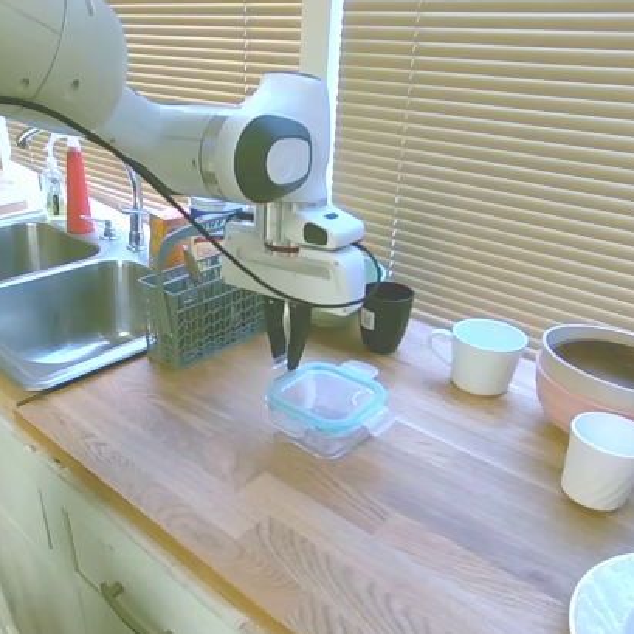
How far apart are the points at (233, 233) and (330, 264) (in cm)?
15.2
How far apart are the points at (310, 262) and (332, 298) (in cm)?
5.0
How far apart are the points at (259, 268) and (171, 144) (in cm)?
19.6
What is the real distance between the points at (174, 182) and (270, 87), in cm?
13.7
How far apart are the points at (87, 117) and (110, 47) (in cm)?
4.9
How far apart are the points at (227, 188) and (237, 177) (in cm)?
2.2
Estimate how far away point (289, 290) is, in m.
0.74
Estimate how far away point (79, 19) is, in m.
0.39
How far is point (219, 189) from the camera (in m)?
0.61
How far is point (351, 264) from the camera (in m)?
0.67
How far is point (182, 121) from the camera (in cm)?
61.9
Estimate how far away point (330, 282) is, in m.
0.69
